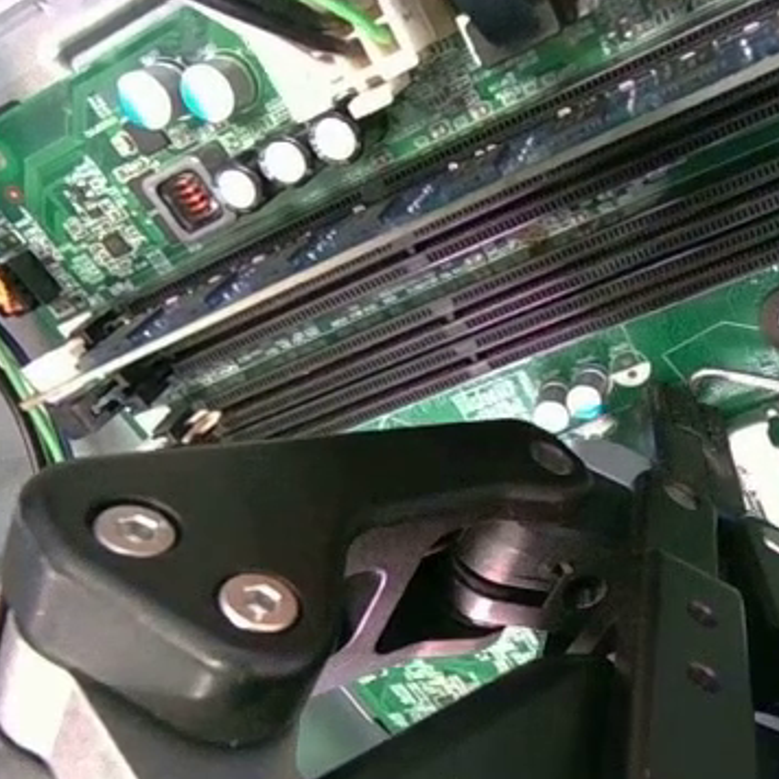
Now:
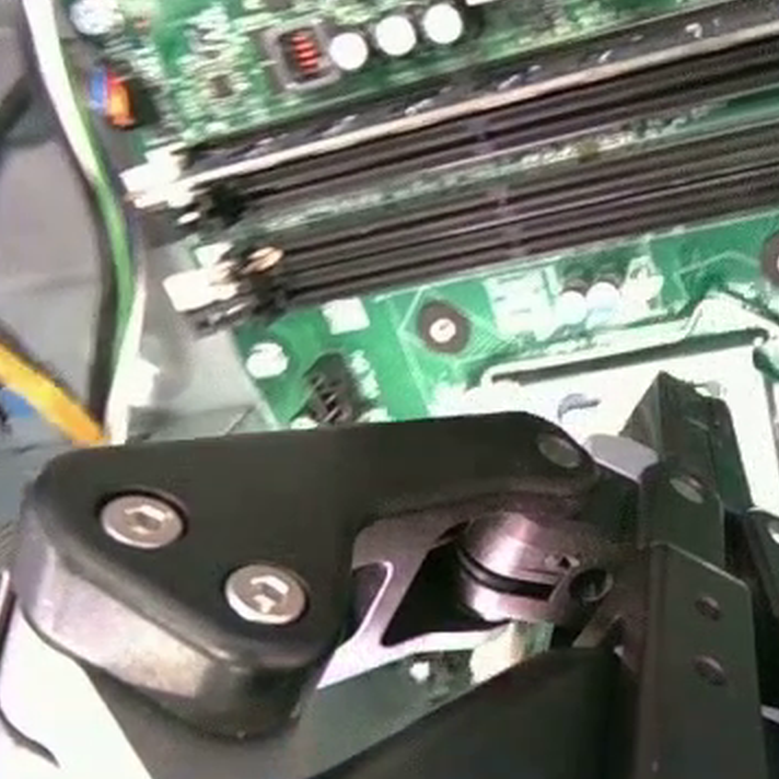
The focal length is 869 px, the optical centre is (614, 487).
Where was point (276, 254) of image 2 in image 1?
[215, 415]
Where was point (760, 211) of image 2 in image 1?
[750, 272]
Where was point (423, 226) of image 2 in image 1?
[368, 357]
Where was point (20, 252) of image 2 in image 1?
out of view
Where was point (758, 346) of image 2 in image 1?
[773, 417]
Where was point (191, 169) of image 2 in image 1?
[98, 349]
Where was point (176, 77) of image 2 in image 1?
[65, 244]
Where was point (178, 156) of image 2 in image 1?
[79, 338]
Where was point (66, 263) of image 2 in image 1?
[8, 448]
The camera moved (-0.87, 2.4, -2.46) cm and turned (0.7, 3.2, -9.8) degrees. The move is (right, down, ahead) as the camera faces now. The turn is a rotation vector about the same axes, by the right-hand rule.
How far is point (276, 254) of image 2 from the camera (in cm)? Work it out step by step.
Match in image 1: (215, 415)
Lens distortion: small
Without the rotation = (215, 415) rotated by (-0.7, -3.2, 9.8) degrees = (173, 351)
Disparity in x = 173 − 276 = -103 px
Pixels from centre = 173 − 614 = -441 px
Depth = (focal length × move right − pixels from centre × move ahead) / disparity = (869 × (-0.87) − (-441) × (-2.46)) / (-103) = (-756.03 − 1084.86) / (-103) = -1840.89 / (-103) = 17.9 cm
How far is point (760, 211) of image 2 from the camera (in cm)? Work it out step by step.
Match in image 1: (750, 272)
Lens distortion: small
Without the rotation = (750, 272) rotated by (-0.7, -3.2, 9.8) degrees = (734, 307)
Disparity in y = 307 − 211 = 96 px
Pixels from centre = 307 − 487 = -180 px
Depth = (focal length × move down − pixels from centre × move ahead) / disparity = (869 × 2.4 − (-180) × (-2.46)) / 96 = (2085.6 − 442.8) / 96 = 1642.8 / 96 = 17.1 cm
